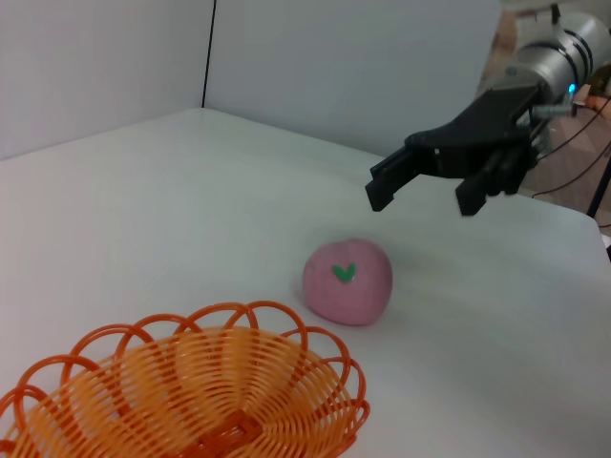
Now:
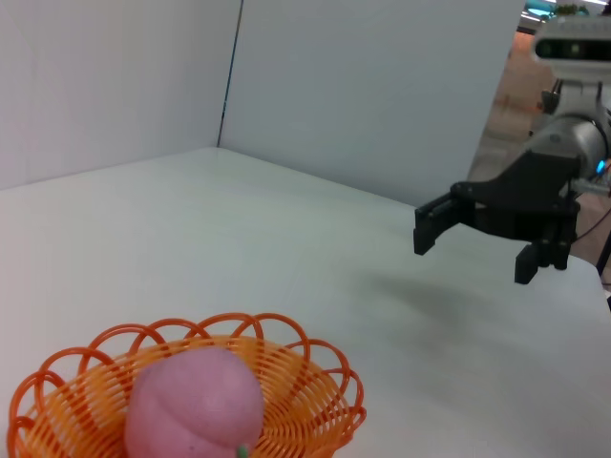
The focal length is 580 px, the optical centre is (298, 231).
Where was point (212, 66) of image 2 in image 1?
[191, 21]
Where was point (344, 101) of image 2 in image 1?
[332, 54]
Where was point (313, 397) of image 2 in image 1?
[313, 388]
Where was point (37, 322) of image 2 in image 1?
[19, 315]
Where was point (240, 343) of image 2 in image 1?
[233, 334]
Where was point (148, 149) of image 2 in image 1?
[129, 114]
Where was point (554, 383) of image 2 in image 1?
[558, 350]
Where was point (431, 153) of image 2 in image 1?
[425, 106]
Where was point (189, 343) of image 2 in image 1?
[179, 338]
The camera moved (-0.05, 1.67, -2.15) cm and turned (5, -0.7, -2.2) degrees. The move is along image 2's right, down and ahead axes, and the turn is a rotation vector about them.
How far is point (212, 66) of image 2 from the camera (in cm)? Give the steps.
In image 1: (191, 21)
Lens distortion: small
Corrected for the turn = (191, 21) rotated by (-5, 0.7, 2.2) degrees = (208, 73)
Disparity in y = 73 - 66 = 7 px, too small to triangulate
Depth ≈ 78.0 cm
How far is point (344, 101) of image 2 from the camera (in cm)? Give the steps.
In image 1: (332, 54)
Lens distortion: small
Corrected for the turn = (332, 54) rotated by (-5, 0.7, 2.2) degrees = (344, 109)
Disparity in y = 109 - 101 = 8 px, too small to triangulate
Depth ≈ 79.9 cm
